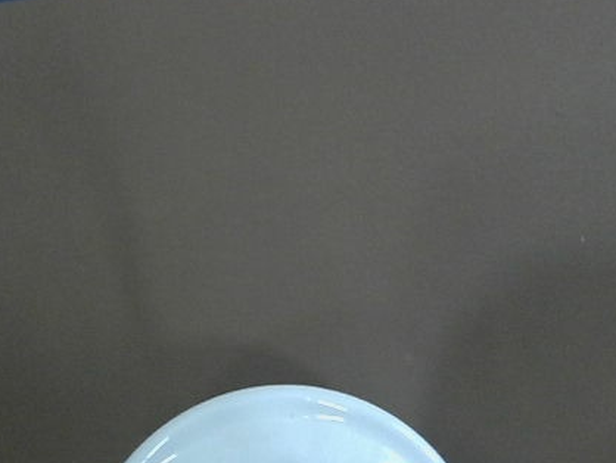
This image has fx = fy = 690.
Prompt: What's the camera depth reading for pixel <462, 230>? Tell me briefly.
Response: 21.7 cm, roughly.

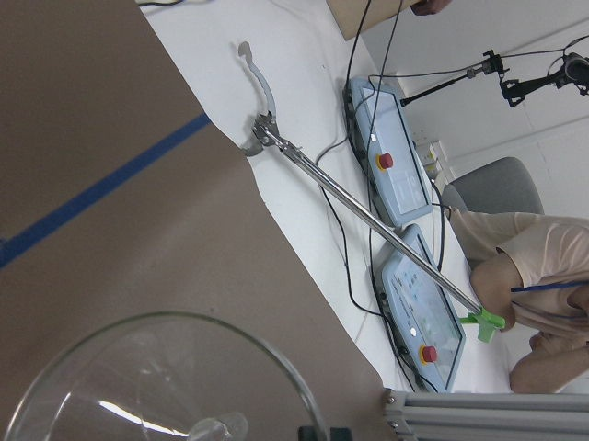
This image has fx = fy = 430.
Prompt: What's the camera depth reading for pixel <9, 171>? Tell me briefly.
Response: 23.9 cm, roughly.

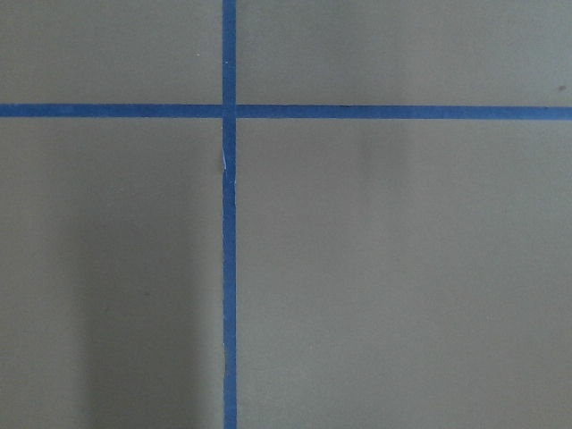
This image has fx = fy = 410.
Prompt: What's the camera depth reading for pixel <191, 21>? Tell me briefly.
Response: 31.8 cm, roughly.

